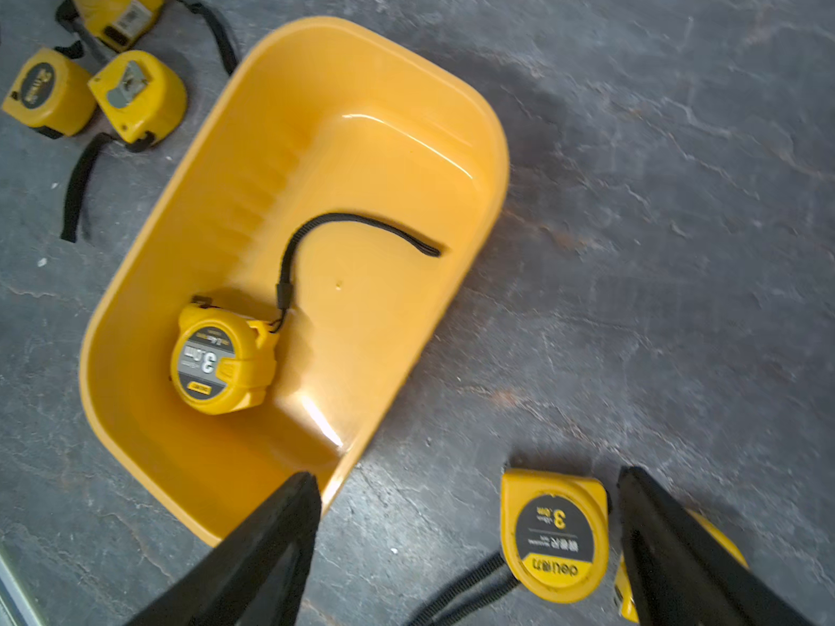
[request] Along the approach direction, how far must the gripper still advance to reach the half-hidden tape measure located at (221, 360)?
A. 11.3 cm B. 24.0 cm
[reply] A. 11.3 cm
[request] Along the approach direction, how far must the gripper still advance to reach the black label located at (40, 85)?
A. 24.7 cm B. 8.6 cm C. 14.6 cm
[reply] A. 24.7 cm
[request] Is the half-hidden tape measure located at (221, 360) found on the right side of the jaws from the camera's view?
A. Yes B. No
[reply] B. No
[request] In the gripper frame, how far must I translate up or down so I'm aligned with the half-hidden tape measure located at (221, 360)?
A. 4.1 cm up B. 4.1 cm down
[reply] B. 4.1 cm down
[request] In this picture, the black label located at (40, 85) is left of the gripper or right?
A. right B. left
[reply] B. left
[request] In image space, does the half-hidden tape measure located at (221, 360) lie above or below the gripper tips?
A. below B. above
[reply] B. above
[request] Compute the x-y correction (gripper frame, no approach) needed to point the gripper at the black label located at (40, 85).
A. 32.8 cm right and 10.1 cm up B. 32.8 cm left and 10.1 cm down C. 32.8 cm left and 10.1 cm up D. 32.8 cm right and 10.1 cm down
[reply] C. 32.8 cm left and 10.1 cm up
